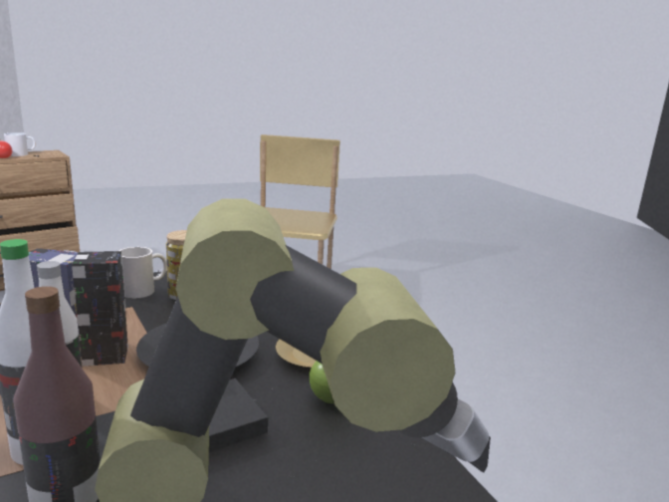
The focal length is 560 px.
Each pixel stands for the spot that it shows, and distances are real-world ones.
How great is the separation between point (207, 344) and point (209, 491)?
0.32 meters

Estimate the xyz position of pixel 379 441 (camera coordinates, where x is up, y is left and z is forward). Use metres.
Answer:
(-0.285, -0.068, 0.833)

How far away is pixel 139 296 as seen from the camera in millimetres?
1266

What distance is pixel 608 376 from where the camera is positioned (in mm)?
2428

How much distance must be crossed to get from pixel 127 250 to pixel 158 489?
0.87 metres

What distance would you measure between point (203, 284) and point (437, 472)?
1.621 feet

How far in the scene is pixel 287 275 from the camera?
46.5 cm

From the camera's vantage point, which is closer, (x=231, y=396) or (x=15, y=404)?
(x=15, y=404)

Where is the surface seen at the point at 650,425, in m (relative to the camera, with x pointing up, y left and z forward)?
(-0.658, -1.188, 2.104)

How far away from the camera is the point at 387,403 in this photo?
43.3 centimetres

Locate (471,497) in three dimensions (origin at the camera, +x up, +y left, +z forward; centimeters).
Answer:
(-32.5, -18.0, 73.5)

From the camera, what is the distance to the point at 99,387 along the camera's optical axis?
3.019 feet

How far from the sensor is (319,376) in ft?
2.92

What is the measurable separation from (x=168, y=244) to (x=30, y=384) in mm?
687

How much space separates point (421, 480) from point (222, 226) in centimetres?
49.7

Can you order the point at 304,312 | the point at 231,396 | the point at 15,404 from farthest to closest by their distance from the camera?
1. the point at 231,396
2. the point at 15,404
3. the point at 304,312

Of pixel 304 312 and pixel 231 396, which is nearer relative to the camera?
pixel 304 312

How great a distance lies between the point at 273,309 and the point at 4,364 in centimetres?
43.9

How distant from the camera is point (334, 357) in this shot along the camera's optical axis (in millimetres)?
417

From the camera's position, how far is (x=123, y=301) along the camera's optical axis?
3.300 feet

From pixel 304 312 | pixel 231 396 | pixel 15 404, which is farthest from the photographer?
pixel 231 396

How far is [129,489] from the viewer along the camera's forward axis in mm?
508
